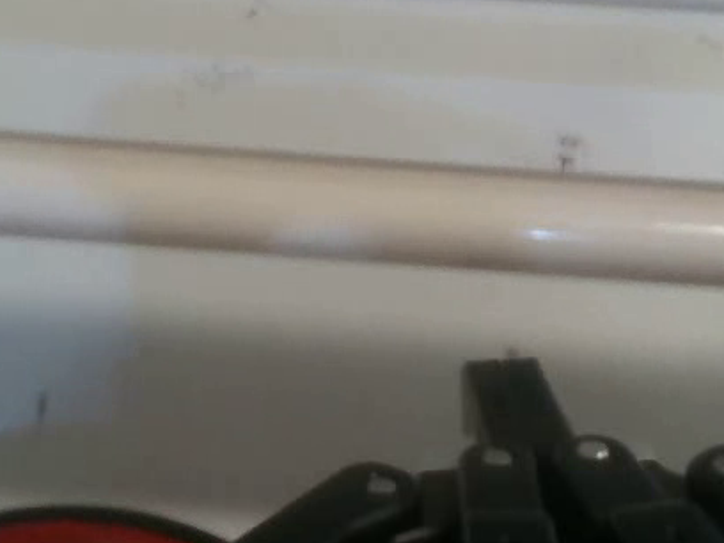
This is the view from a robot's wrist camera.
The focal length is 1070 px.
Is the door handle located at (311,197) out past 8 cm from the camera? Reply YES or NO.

YES.

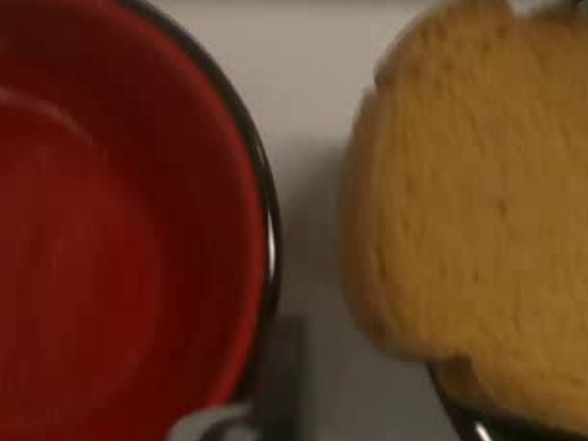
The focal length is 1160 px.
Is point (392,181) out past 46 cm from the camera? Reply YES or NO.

NO.

